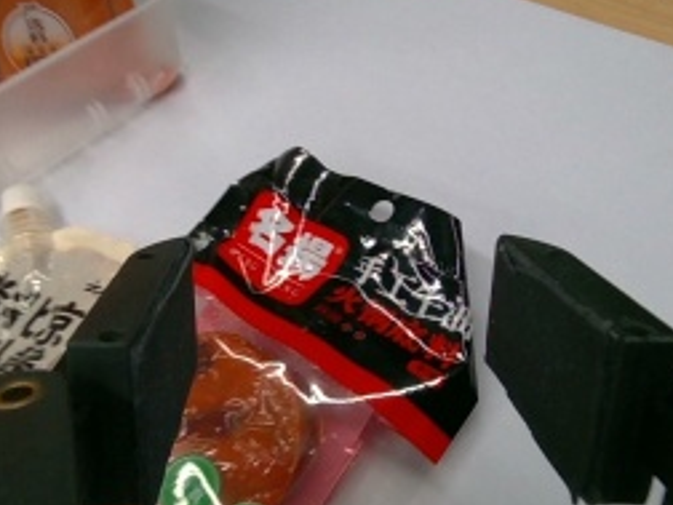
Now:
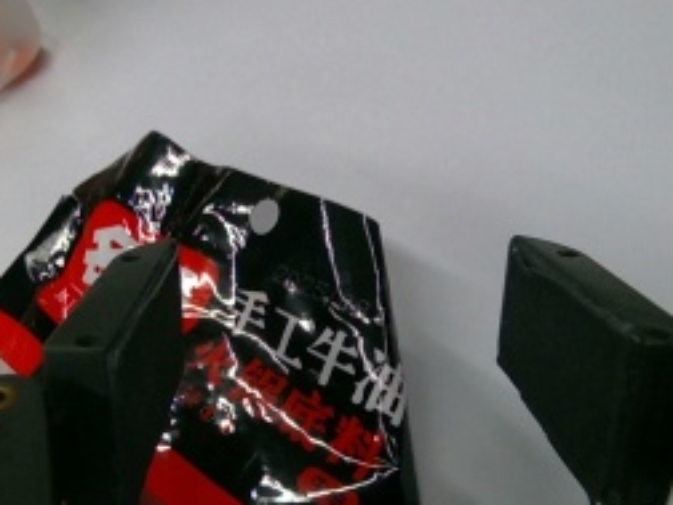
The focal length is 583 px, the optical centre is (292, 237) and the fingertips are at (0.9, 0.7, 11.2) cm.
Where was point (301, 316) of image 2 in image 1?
[407, 274]
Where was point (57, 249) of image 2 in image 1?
[229, 220]
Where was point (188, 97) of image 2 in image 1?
[300, 120]
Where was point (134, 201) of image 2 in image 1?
[286, 192]
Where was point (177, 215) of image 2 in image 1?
[318, 205]
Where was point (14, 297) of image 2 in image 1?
[200, 248]
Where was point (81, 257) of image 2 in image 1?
[247, 227]
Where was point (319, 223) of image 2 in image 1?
[420, 218]
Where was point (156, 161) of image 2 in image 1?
[300, 167]
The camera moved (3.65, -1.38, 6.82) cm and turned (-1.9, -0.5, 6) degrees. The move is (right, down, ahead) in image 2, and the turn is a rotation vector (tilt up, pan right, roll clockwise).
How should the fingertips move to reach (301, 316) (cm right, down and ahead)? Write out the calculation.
In image 1: (407, 274)
Lens distortion: small
Without the rotation = (407, 274) rotated by (1.9, 0.5, -6) degrees = (414, 242)
Parallax in x = 414 - 301 = 113 px
Pixels from centre = 414 - 292 = 122 px
Depth = (focal length * move right - pixels from centre * move ahead) / parallax = (583 * 3.65 - 122 * 6.82) / 113 = (2127.95 - 832.04) / 113 = 1295.91 / 113 = 11.5 cm
Right of the camera = (x - centre x) * depth / focal length = (301 - 292) * 11.5 / 583 = 0.2 cm
Down from the camera = (y - centre y) * depth / focal length = (316 - 237) * 11.5 / 583 = 1.6 cm
From the fingertips = (right, down, depth) - fingertips = (0.2, 1.6, 11.5) - (0.9, 0.7, 11.2) = (-0.7, 0.9, 0.3) cm
Would the fingertips close on that exact spot? yes
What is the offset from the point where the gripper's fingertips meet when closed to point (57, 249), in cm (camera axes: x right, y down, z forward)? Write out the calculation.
In image 1: (229, 220)
Lens distortion: small
Without the rotation = (229, 220) rotated by (1.9, 0.5, -6) degrees = (232, 207)
Parallax in x = 232 - 57 = 175 px
Pixels from centre = 232 - 292 = -60 px
Depth = (focal length * move right - pixels from centre * move ahead) / parallax = (583 * 3.65 - (-60) * 6.82) / 175 = (2127.95 - (-409.2)) / 175 = 2537.15 / 175 = 14.5 cm
Right of the camera = (x - centre x) * depth / focal length = (57 - 292) * 14.5 / 583 = -5.8 cm
Down from the camera = (y - centre y) * depth / focal length = (249 - 237) * 14.5 / 583 = 0.3 cm
From the fingertips = (right, down, depth) - fingertips = (-5.8, 0.3, 14.5) - (0.9, 0.7, 11.2) = (-6.7, -0.4, 3.3) cm
Would the fingertips close on that exact spot? no
